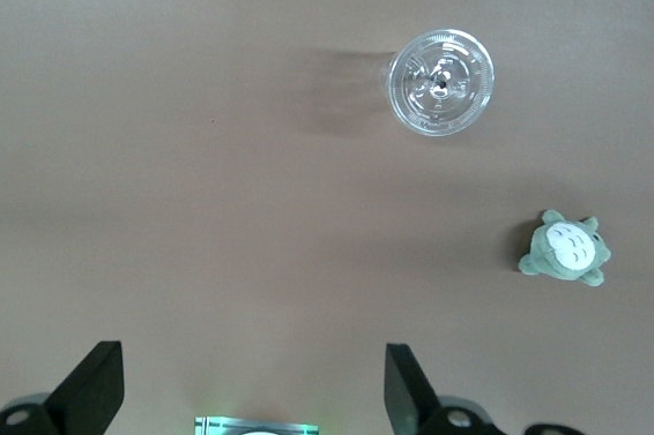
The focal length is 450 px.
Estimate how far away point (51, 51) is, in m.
0.54
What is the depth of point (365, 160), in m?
0.59
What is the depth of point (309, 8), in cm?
53.2
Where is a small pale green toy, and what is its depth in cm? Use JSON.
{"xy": [569, 250], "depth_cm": 55.6}
